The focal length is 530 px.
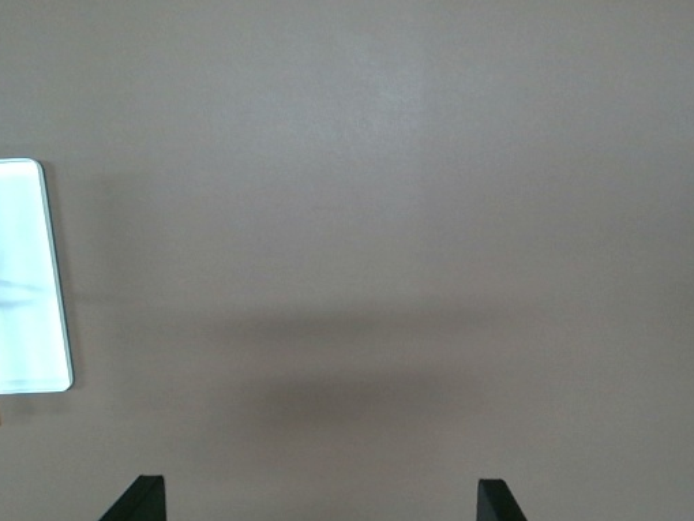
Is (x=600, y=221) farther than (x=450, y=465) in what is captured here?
No

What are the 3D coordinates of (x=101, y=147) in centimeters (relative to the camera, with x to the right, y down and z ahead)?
(-24.3, -11.1, 53.3)

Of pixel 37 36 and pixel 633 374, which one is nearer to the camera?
pixel 37 36

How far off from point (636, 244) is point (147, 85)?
0.517 meters

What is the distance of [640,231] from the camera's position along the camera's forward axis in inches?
21.21

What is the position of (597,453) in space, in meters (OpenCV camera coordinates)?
(0.281, 0.216, 0.572)

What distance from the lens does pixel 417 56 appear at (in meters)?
0.519

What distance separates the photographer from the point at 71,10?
517mm

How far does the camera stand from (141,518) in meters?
0.131

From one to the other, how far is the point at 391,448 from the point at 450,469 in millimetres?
71

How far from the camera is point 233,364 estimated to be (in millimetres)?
561

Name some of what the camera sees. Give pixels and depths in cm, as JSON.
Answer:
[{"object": "rack", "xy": [7, 277], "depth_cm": 54.9}]

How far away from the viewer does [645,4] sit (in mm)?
510

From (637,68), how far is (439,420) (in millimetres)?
409

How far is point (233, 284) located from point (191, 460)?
206 mm

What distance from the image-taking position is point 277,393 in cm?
56.5

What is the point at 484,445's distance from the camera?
1.874ft
